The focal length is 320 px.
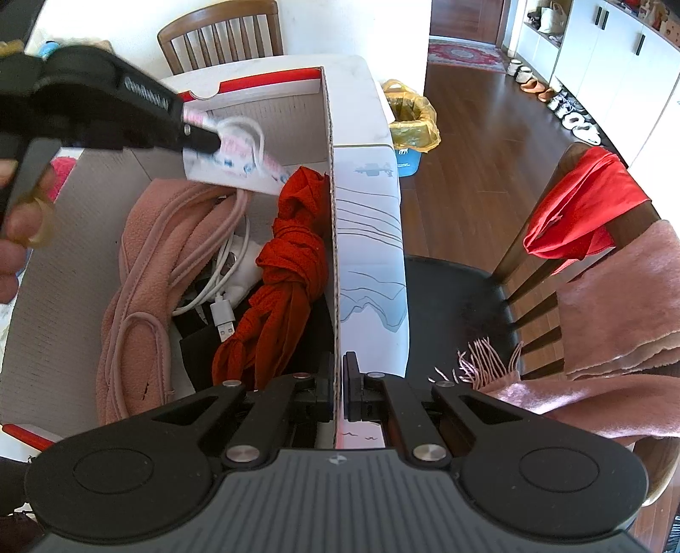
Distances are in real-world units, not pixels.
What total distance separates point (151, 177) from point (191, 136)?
20.2 cm

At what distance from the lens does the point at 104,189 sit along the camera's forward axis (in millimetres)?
225

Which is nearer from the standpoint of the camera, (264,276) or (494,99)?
(264,276)

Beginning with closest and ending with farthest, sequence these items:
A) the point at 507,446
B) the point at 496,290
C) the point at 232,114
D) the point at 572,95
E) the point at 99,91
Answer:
the point at 507,446
the point at 99,91
the point at 232,114
the point at 496,290
the point at 572,95

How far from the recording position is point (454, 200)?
3.874 feet

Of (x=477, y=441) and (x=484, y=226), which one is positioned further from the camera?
(x=484, y=226)

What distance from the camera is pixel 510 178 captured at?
1.231 metres

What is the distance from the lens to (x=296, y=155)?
0.937 feet

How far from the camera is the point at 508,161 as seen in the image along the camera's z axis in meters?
1.283

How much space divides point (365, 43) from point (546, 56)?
171.5cm

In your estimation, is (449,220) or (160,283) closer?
(160,283)

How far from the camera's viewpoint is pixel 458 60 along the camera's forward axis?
1808 mm

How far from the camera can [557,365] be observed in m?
0.371

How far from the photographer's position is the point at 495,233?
1101 mm

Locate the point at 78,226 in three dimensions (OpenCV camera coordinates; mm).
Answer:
(-214, -47, 196)

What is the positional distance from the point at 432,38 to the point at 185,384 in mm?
2931

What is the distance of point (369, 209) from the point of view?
0.263 m

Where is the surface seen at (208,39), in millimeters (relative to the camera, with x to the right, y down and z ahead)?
(-460, -876, 820)

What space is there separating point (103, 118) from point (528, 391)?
1.578 feet

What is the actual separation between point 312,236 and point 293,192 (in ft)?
0.122

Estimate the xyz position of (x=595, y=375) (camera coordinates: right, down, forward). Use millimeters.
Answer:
(302, 107, 266)

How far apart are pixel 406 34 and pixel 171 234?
1187mm

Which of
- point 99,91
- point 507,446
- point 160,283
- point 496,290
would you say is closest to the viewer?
point 507,446
